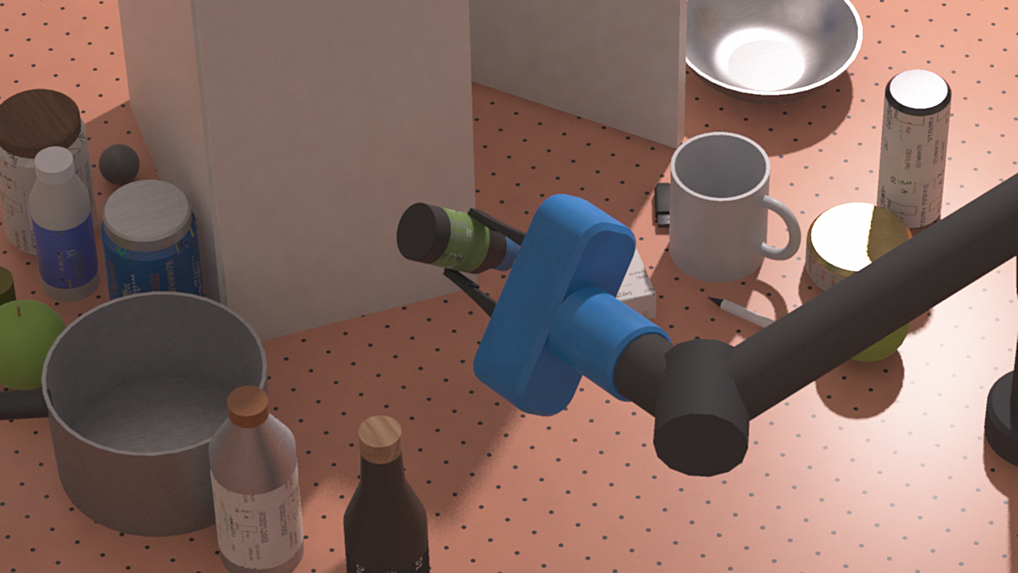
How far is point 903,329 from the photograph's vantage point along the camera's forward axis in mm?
2964

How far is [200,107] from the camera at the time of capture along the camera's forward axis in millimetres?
2844

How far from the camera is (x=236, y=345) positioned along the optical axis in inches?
115.41

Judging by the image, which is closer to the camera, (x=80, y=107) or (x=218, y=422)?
(x=218, y=422)

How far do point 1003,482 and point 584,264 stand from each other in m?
0.41

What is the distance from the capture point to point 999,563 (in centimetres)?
284.7

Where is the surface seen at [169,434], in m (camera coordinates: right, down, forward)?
(-0.263, 0.115, 2.946)

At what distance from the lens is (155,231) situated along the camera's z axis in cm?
293.2

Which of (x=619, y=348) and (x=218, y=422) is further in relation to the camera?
(x=218, y=422)

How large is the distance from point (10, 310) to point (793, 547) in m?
0.64

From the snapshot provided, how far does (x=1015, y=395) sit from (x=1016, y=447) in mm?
39

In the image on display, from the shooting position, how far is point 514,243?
2.86 m

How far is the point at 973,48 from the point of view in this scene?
3.25m

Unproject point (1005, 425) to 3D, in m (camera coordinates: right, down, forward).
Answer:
(0.379, 0.106, 2.897)

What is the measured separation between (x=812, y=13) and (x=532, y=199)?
316 millimetres

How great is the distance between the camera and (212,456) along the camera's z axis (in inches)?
109.30

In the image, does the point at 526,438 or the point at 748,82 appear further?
the point at 748,82

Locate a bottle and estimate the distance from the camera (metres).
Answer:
(63, 228), 2.996 metres
